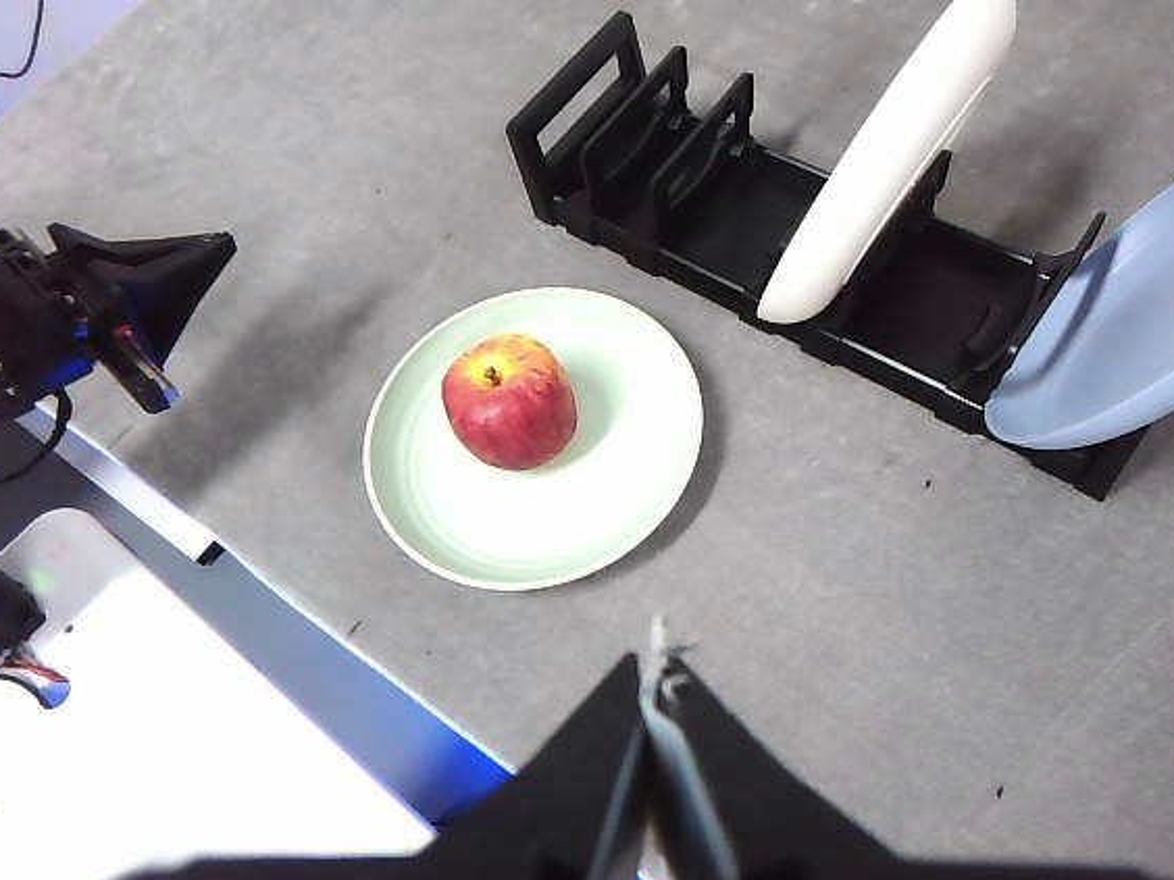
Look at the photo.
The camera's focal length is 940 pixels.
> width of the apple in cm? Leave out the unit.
6.8
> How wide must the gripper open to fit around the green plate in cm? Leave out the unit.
20.1
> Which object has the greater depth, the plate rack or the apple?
plate rack
